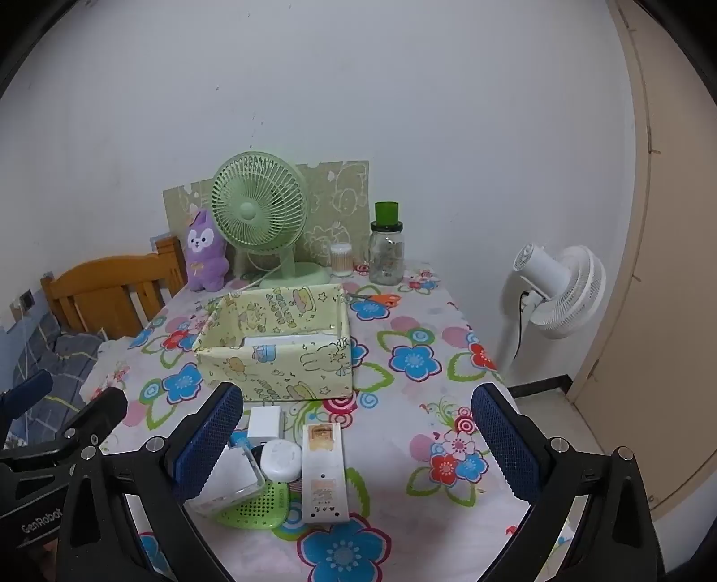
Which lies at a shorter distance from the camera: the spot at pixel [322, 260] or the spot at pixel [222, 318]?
the spot at pixel [222, 318]
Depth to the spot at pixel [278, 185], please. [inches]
around 17.5 inches
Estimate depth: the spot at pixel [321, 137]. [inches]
around 23.2 inches
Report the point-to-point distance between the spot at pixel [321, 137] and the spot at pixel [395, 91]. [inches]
around 9.0 inches
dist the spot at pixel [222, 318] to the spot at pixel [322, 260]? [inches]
around 16.3 inches
